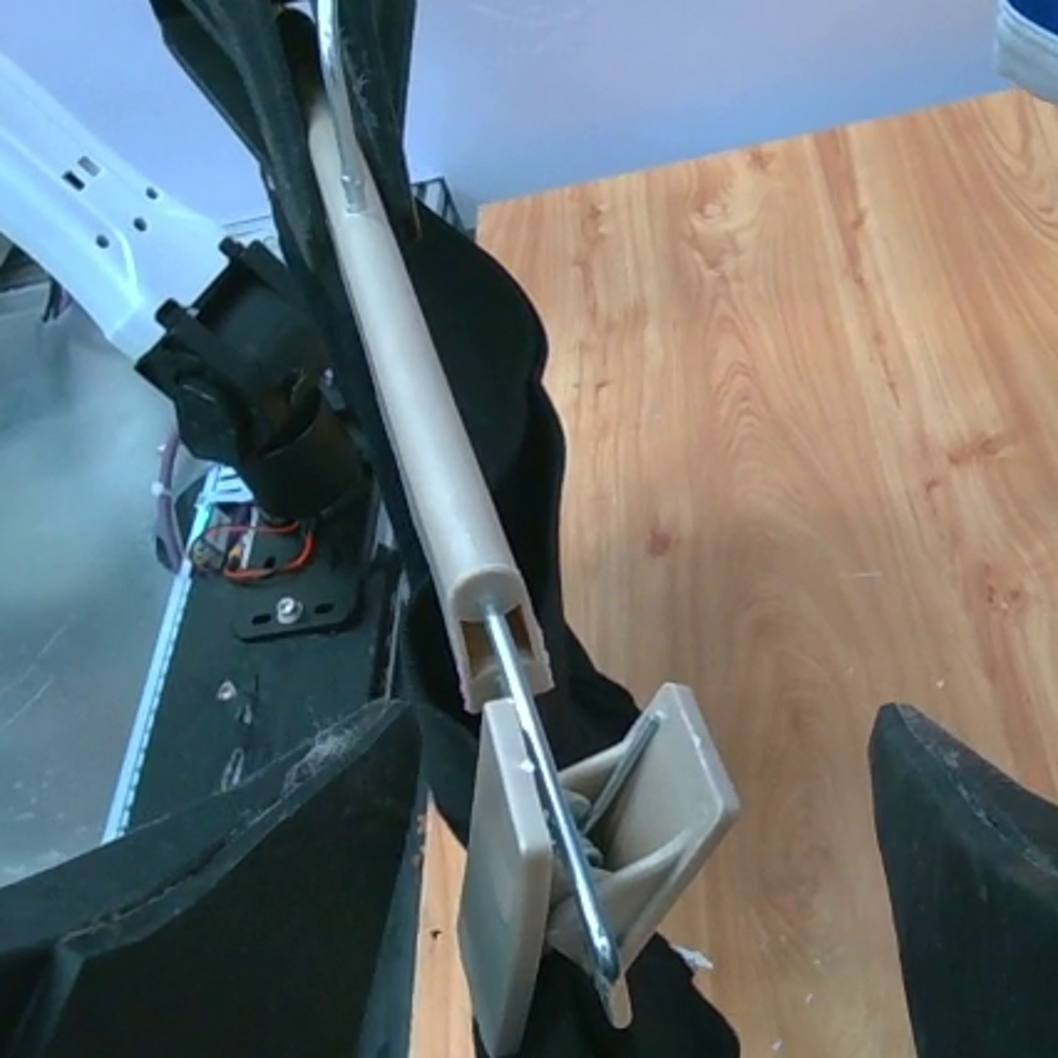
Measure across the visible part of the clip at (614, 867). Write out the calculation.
Physical size: about 2.9 cm
Opposite edges: (465, 881), (703, 860)
Apparent size = sqrt((703 - 465)^2 + (881 - 860)^2) = 239 px
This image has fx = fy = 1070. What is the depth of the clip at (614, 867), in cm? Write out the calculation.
Depth = focal length * physical size / apparent size = 1070 * 2.9 / 239 = 13.0 cm
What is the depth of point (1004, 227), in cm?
64.5
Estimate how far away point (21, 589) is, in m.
0.625
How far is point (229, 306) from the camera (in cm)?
50.0
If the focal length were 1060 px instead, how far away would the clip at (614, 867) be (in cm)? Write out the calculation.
Depth = focal length * physical size / apparent size = 1060 * 2.9 / 239 = 12.9 cm
